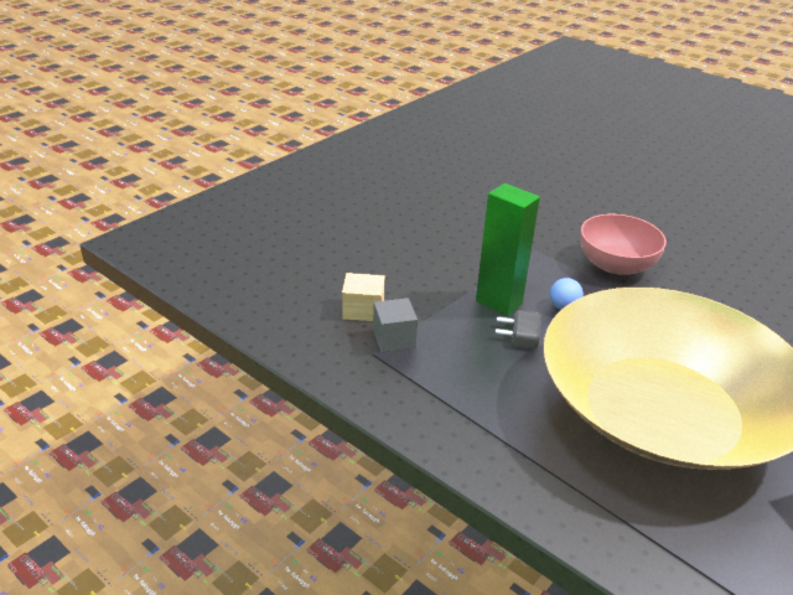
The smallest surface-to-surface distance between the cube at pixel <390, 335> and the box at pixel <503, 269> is 82 millimeters.
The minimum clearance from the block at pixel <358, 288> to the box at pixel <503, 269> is 92 millimeters.
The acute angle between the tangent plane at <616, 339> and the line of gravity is 47°.
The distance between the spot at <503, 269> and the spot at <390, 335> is 128 millimeters.
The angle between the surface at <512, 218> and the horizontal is 90°.
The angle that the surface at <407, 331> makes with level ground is 90°.
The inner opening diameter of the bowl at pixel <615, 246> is 85 millimeters.
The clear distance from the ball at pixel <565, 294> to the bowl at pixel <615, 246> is 50 millimeters.
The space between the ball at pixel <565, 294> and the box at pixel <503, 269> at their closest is 25 millimeters.
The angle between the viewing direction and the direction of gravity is 54°.
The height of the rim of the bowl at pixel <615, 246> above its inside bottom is 31 millimeters.
